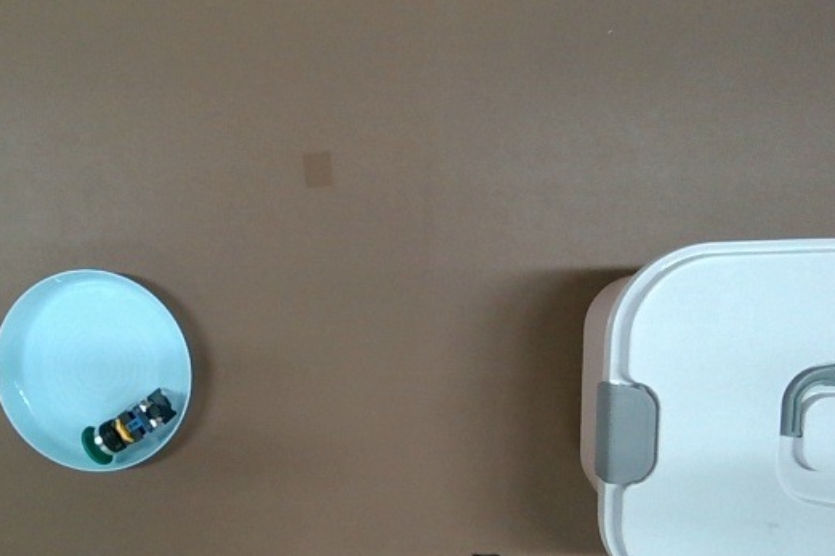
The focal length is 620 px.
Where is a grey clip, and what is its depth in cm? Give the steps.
Location: (625, 430)
Edges: (624, 486), (628, 384)
Apparent span = √((628 - 624)² + (486 - 384)²) = 102 px
True span ≈ 6.5 cm
Depth = focal length · true span / apparent span = 620 · 6.5 / 102 = 39.5 cm
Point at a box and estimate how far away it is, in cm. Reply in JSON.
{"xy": [725, 423], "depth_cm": 38.4}
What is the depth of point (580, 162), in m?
0.515
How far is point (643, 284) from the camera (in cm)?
38.0
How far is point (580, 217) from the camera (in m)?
0.520
